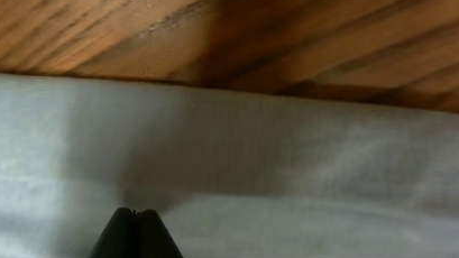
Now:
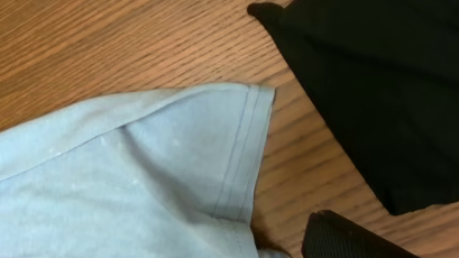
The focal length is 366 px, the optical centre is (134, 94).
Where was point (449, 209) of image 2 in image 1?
out of view
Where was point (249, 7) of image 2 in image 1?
out of view
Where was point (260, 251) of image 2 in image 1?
out of view
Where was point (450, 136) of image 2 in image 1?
out of view
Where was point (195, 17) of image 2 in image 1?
out of view
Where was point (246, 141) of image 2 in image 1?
out of view
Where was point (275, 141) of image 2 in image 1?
out of view
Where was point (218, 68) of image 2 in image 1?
out of view
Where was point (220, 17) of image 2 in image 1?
out of view
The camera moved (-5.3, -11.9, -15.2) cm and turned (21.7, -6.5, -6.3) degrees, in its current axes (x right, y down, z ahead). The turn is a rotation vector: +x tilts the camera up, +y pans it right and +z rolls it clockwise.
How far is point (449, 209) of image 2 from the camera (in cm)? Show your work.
Same point in image 1: out of view, so can't triangulate
Depth by eye ≈ 20.2 cm
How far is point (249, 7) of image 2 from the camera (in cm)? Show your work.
Same point in image 1: out of view, so can't triangulate
Depth by eye ≈ 23.8 cm
